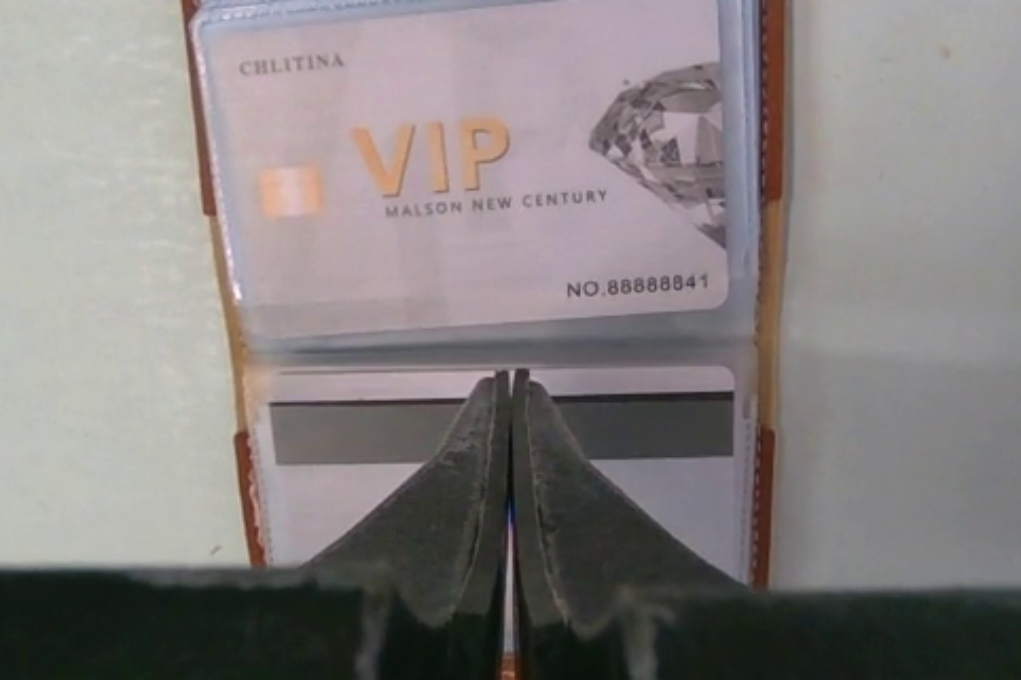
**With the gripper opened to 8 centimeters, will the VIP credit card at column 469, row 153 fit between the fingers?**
yes

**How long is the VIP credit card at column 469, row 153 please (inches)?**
The overall length of the VIP credit card at column 469, row 153 works out to 3.4 inches.

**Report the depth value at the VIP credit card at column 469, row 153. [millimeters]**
The distance between the lens and the VIP credit card at column 469, row 153 is 155 millimeters.

